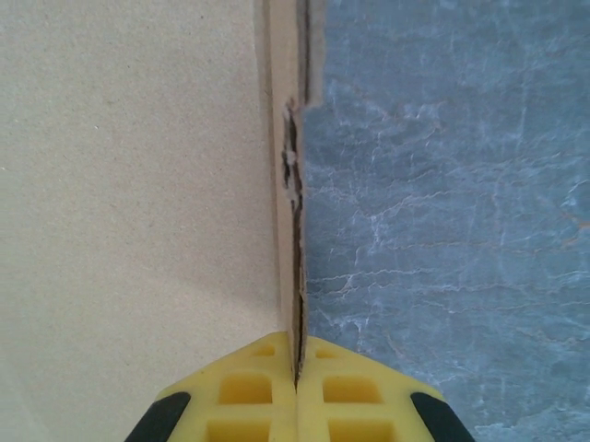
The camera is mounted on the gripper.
Question: Compute the depth of the spot at [195, 209] in camera coordinates.
Answer: 9.7 in

Question: Work out how far the spot at [192, 371] is from the spot at [16, 221].
Answer: 6.2 in

Question: Compute the depth of the spot at [371, 169] in camera coordinates.
Answer: 9.9 in

